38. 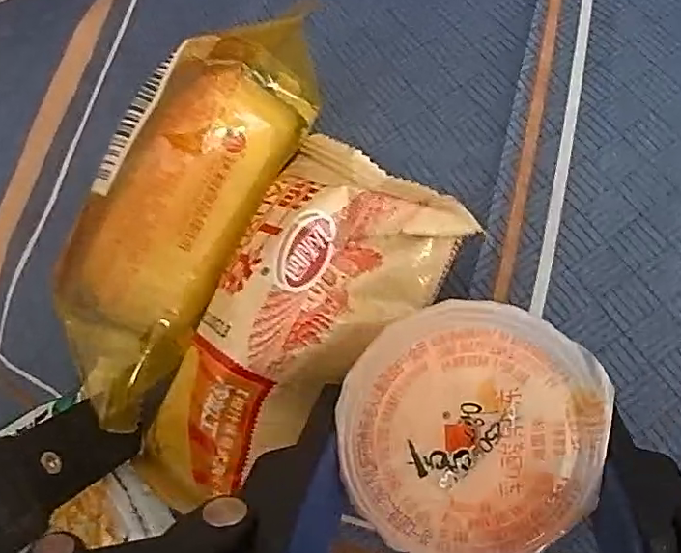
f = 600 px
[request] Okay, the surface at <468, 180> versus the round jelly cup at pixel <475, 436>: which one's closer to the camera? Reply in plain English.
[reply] Of the surface at <468, 180> and the round jelly cup at pixel <475, 436>, the camera is closer to the round jelly cup at pixel <475, 436>.
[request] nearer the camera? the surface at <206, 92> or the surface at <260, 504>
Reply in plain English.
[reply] Between the surface at <206, 92> and the surface at <260, 504>, the one closer to the camera is the surface at <260, 504>.
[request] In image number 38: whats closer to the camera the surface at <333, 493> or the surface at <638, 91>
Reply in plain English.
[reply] Looking at the surface at <333, 493> and the surface at <638, 91>, the camera sits closer to the surface at <333, 493>.
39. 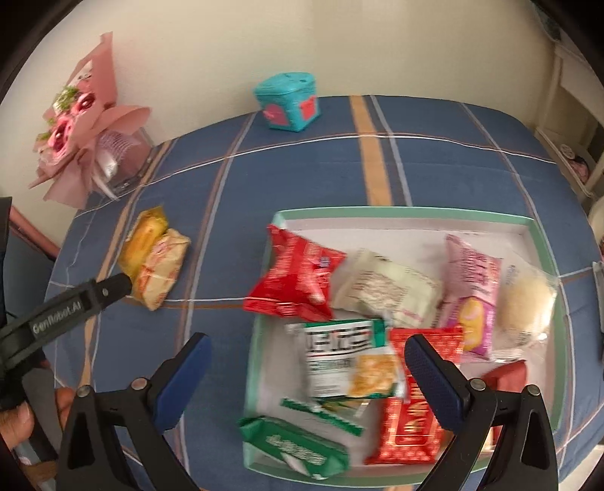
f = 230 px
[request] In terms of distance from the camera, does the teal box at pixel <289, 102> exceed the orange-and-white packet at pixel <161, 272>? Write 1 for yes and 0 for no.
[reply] 1
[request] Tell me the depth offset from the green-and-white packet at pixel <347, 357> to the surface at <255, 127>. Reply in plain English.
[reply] Subtracting the depth of the green-and-white packet at pixel <347, 357> from that of the surface at <255, 127> gives 22.1 centimetres.
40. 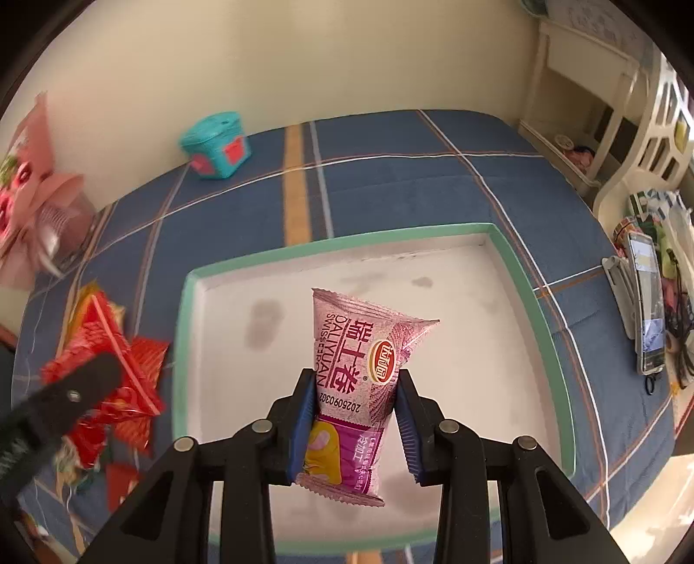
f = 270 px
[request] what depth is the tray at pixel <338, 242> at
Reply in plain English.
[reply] From the lens, the tray at pixel <338, 242> is about 22.1 centimetres away.
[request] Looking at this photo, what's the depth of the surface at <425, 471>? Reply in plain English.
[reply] The photo places the surface at <425, 471> at a depth of 6.1 centimetres.
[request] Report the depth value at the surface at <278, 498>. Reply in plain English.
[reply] In camera coordinates, the surface at <278, 498> has a depth of 15.4 centimetres.
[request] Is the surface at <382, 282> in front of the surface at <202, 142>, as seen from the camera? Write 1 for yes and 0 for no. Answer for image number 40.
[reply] 1
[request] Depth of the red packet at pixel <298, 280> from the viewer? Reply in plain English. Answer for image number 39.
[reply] The estimated depth of the red packet at pixel <298, 280> from the camera is 16.3 centimetres.
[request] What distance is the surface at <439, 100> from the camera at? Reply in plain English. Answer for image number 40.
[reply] In camera coordinates, the surface at <439, 100> has a depth of 37.5 centimetres.
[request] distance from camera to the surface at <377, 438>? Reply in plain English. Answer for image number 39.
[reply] The depth of the surface at <377, 438> is 14.2 centimetres.
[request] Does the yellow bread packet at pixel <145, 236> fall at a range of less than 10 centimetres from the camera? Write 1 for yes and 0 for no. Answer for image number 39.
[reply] 0
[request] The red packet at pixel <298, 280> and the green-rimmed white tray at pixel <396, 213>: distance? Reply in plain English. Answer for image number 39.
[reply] The red packet at pixel <298, 280> and the green-rimmed white tray at pixel <396, 213> are 11.4 centimetres apart.
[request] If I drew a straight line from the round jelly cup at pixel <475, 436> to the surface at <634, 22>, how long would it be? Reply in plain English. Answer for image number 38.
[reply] The vector from the round jelly cup at pixel <475, 436> to the surface at <634, 22> has a length of 12.5 centimetres.
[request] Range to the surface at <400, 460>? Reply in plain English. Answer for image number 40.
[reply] The surface at <400, 460> is at a depth of 16.4 centimetres.
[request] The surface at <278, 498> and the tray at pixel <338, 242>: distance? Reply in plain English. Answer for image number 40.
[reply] A string stretched from the surface at <278, 498> to the tray at pixel <338, 242> would measure 21.1 centimetres.
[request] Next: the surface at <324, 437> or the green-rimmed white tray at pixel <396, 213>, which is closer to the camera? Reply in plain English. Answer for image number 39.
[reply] Looking at the surface at <324, 437> and the green-rimmed white tray at pixel <396, 213>, the camera sits closer to the surface at <324, 437>.
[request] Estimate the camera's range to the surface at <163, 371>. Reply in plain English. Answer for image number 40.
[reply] The estimated depth of the surface at <163, 371> from the camera is 20.4 centimetres.
